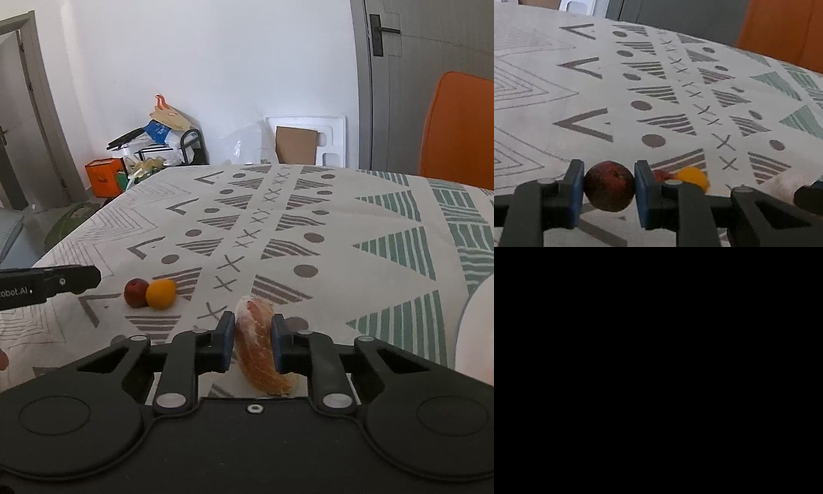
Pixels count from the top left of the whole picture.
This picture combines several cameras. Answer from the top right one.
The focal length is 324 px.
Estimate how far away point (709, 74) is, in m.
0.360
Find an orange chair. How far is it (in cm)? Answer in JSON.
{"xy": [805, 19], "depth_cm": 69.2}
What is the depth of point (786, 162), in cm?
25.5
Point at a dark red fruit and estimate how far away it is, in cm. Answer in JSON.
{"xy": [609, 186], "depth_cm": 12.5}
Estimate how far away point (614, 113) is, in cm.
26.0
